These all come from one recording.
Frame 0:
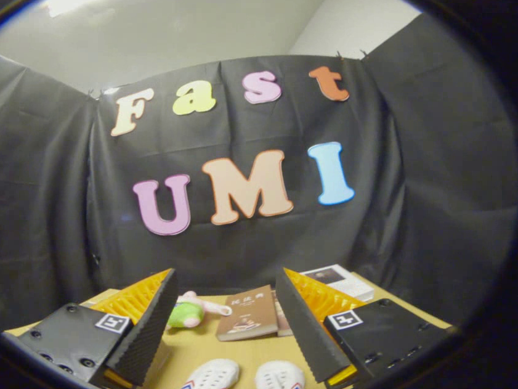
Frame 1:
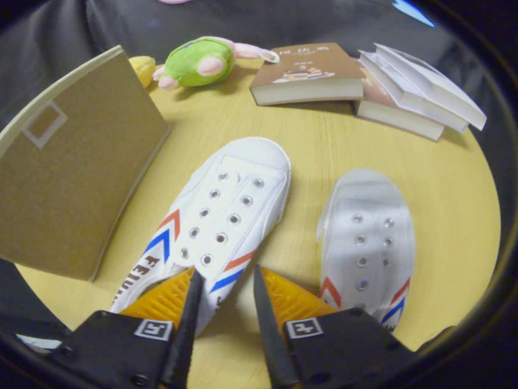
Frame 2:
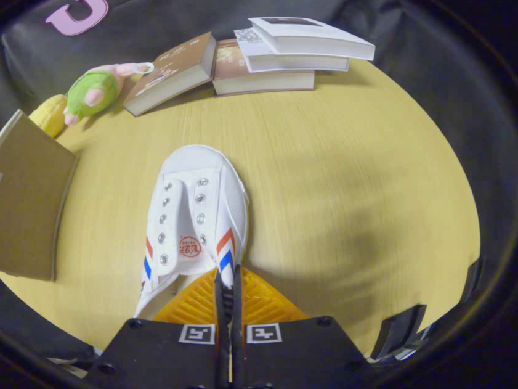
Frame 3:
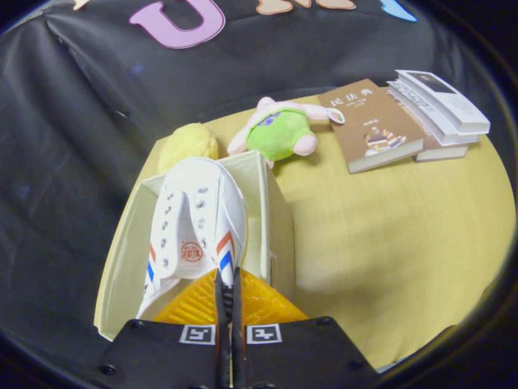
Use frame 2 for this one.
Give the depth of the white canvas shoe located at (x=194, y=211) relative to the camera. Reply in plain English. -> 160 millimetres from the camera.
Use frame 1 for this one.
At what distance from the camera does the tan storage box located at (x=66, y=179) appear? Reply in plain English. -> Maybe 124 millimetres.
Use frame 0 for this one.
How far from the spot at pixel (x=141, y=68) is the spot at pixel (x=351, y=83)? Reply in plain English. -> roughly 1934 millimetres
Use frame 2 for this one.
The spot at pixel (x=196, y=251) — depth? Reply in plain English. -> That's 154 millimetres.
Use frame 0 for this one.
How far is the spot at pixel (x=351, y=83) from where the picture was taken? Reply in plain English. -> 955 millimetres, roughly.
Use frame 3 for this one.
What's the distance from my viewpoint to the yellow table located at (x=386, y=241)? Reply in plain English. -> Maybe 273 millimetres.
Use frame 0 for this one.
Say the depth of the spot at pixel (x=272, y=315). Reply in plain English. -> Around 457 millimetres.
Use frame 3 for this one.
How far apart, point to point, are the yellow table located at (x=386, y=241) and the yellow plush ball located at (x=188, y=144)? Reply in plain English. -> Looks like 472 millimetres.
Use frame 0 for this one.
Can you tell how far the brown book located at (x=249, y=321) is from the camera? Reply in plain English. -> 452 millimetres from the camera.
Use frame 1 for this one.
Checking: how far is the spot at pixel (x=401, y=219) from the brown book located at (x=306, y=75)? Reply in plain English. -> That's roughly 250 millimetres.
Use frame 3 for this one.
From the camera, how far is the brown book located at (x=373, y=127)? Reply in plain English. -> Estimated at 337 millimetres.
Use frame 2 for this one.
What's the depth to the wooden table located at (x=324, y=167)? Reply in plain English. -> Looks like 224 millimetres.
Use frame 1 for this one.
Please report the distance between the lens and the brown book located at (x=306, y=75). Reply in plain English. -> Estimated at 243 millimetres.
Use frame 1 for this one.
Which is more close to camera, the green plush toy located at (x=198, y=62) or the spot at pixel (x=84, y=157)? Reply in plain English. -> The spot at pixel (x=84, y=157) is the nearer one.
